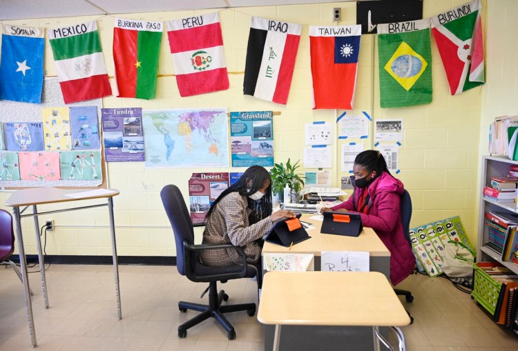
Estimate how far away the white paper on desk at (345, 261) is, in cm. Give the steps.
Endpoints: (321, 261), (369, 261)
Real size ≈ 26.3 cm
Apparent size = 369 - 321 = 48 px
Focal length ≈ 360 px
Distance from the camera = focal length * real size / apparent size = 360 * 26.3 / 48 = 197.2 cm
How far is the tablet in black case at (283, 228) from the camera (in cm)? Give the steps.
Endpoints: (264, 240), (303, 226)
Real size ≈ 24.2 cm
Apparent size = sqrt((303 - 264)^2 + (240 - 226)^2) = 41 px
Distance from the camera = focal length * real size / apparent size = 360 * 24.2 / 41 = 212.5 cm
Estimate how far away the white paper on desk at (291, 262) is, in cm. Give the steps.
Endpoints: (263, 262), (313, 262)
Real size ≈ 27.5 cm
Apparent size = 313 - 263 = 50 px
Distance from the camera = focal length * real size / apparent size = 360 * 27.5 / 50 = 198.0 cm
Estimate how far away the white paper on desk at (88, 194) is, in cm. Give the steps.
Endpoints: (67, 196), (114, 190)
Real size ≈ 34.6 cm
Apparent size = sqrt((114 - 67)^2 + (196 - 190)^2) = 47 px
Distance from the camera = focal length * real size / apparent size = 360 * 34.6 / 47 = 265.0 cm
